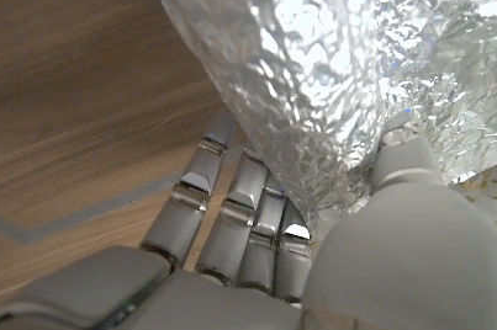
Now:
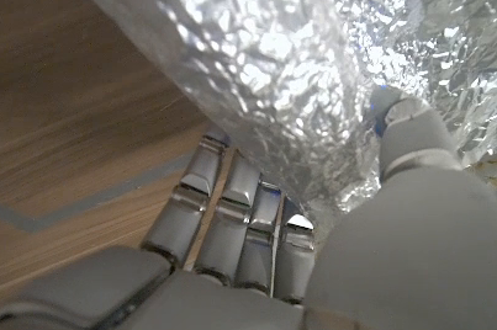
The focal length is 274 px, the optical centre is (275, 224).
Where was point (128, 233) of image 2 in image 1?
[125, 242]
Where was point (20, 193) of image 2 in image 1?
[13, 206]
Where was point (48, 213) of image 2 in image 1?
[42, 225]
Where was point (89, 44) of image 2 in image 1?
[83, 64]
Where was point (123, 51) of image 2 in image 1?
[118, 70]
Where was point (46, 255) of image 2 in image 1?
[40, 264]
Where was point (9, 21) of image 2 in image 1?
[0, 41]
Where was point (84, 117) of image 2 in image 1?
[78, 133]
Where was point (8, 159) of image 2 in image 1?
[0, 173]
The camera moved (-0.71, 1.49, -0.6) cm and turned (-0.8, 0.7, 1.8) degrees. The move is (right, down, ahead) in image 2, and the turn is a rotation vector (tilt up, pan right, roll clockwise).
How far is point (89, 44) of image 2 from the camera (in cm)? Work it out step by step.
Match in image 1: (83, 64)
Lens distortion: small, but non-square pixels can throw off triangulation
Depth by eye ~ 18.3 cm
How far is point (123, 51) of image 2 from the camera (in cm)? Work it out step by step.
Match in image 1: (118, 70)
Lens distortion: small, but non-square pixels can throw off triangulation
Depth by eye ~ 19.3 cm
